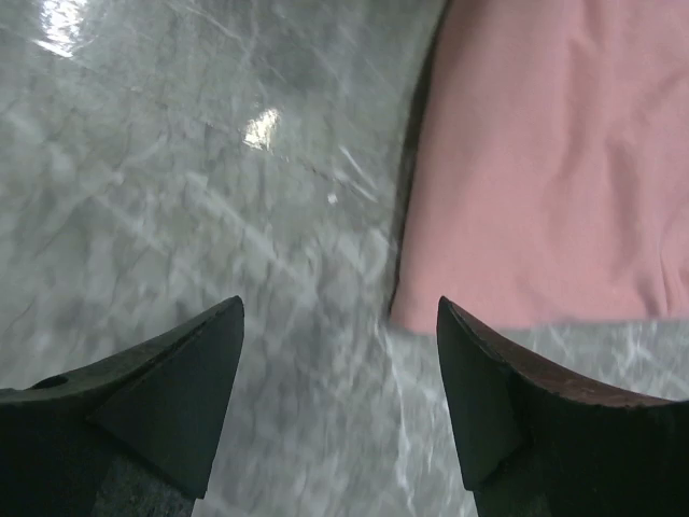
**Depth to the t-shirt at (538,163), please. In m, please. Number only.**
0.213

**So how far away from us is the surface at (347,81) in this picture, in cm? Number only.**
17.9

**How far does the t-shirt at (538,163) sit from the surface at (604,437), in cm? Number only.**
18.8

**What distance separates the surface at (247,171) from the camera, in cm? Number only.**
17.1

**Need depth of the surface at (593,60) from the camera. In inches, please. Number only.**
8.3

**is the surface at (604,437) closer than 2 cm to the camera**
no

